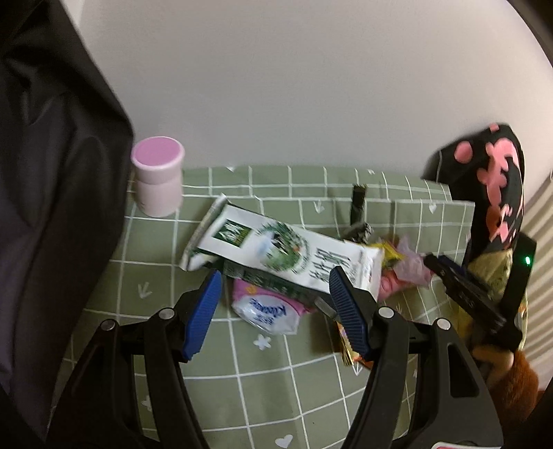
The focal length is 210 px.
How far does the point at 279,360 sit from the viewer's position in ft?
0.49

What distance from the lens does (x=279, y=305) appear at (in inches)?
6.52

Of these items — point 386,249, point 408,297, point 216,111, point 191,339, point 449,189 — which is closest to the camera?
point 191,339

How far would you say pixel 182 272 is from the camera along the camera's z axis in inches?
6.66

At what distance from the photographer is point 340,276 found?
0.331 feet

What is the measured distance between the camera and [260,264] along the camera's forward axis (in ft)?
0.50

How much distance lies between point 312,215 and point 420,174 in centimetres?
23.7

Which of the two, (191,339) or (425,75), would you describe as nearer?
(191,339)

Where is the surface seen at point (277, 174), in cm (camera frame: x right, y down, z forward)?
(0.3, -5.7, 25.2)

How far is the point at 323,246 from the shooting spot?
16.5 centimetres

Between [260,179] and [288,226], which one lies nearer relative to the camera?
[288,226]

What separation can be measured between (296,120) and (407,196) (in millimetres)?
193

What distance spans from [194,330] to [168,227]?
140 mm

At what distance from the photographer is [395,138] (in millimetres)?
243

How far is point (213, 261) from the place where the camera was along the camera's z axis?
0.564 ft

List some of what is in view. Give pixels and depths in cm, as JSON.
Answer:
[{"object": "green-and-white carton", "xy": [283, 252], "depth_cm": 16.0}, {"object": "tissue pack", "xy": [266, 313], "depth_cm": 16.1}]

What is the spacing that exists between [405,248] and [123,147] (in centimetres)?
34.3

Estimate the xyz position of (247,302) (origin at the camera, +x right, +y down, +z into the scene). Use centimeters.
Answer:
(-2.2, 6.4, 16.1)
